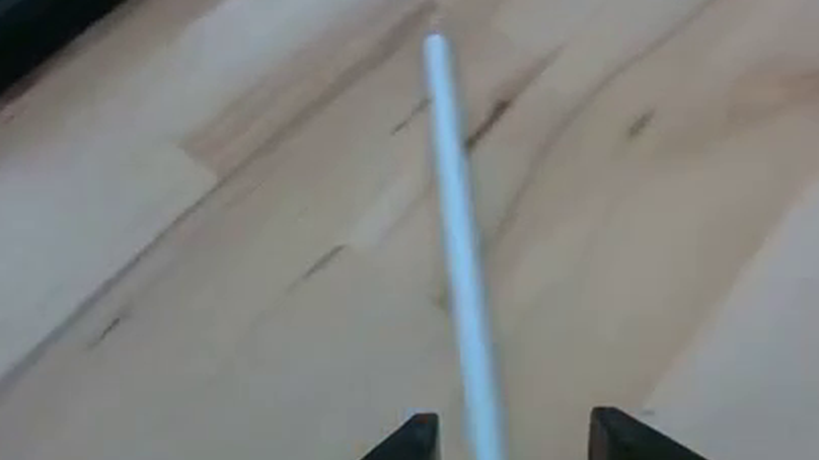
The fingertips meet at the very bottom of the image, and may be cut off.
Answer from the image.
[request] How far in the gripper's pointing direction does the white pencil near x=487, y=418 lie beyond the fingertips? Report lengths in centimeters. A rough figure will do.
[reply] The white pencil near x=487, y=418: 4 cm.
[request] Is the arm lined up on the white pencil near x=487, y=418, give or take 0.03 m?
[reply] Yes
